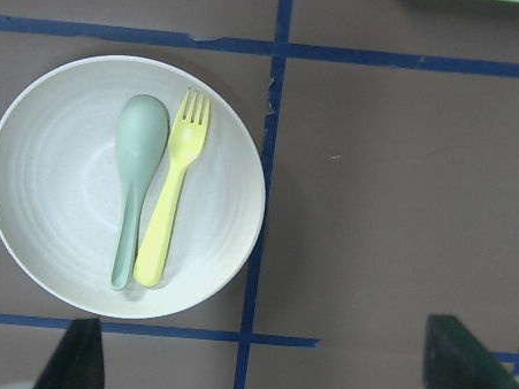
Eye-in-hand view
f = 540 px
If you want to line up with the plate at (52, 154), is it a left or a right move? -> left
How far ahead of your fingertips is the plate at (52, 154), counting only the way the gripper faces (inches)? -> 9.6
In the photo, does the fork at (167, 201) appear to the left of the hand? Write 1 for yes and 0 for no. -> 1
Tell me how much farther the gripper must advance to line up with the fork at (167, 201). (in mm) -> 242
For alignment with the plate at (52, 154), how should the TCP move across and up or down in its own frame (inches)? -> left: 5.6, up: 0.8
